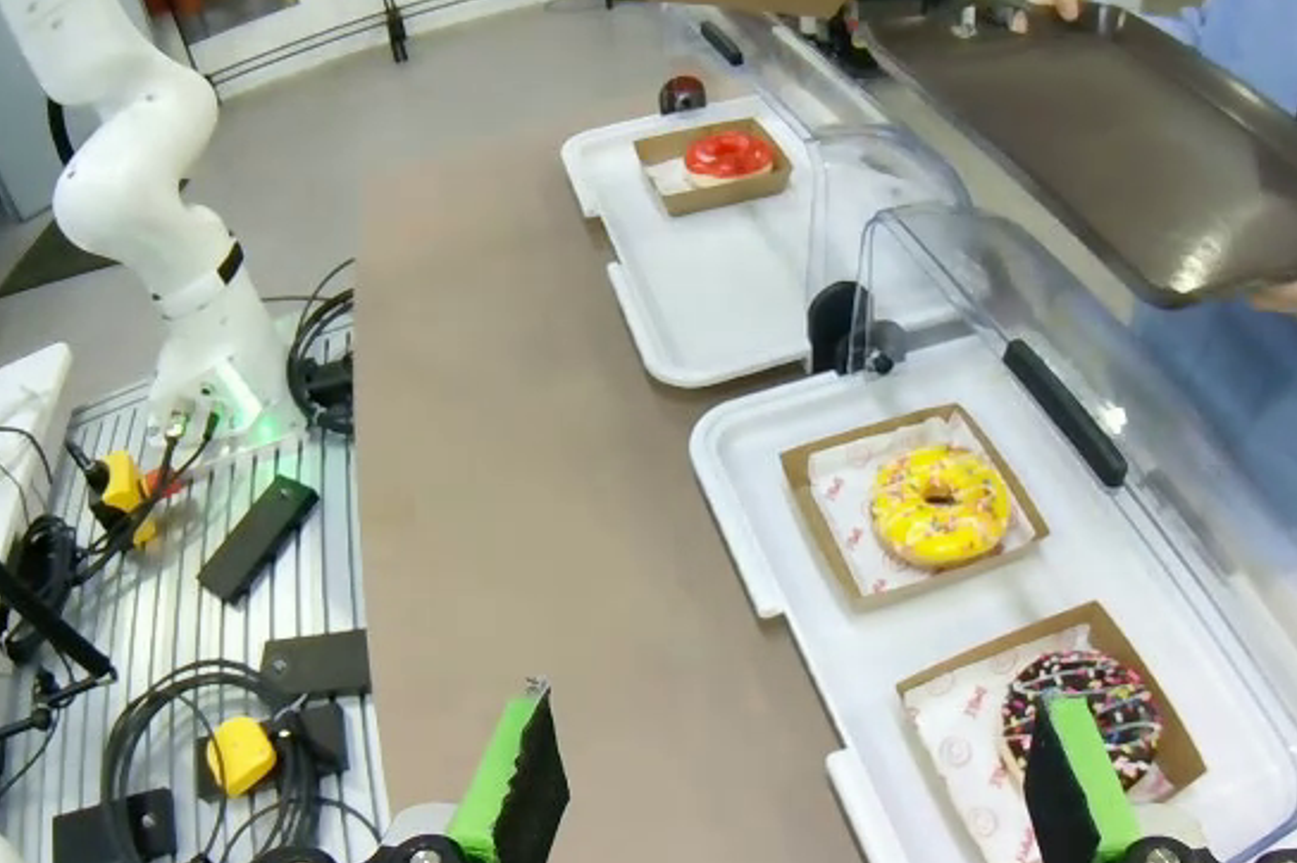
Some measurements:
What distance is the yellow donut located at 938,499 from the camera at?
0.560 m

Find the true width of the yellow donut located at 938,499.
0.092 m

